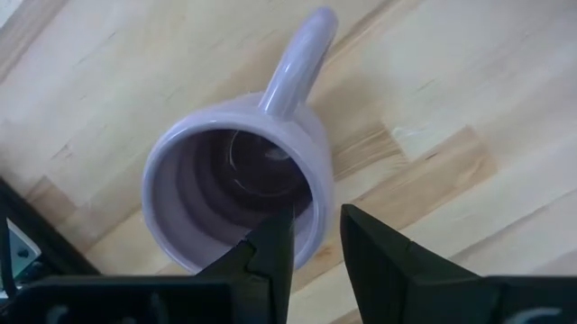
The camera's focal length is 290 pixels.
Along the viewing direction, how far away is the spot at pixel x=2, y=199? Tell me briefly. I'd say 9.5 inches.
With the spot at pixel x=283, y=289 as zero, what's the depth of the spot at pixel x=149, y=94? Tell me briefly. It's 5.5 inches deeper.
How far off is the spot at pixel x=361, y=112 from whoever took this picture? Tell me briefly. Estimated at 8.2 inches.
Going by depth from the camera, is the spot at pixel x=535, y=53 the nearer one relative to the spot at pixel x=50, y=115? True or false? true
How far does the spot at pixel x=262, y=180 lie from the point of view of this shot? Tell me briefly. Around 8.2 inches.
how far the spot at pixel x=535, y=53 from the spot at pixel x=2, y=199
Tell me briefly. 16.5 inches
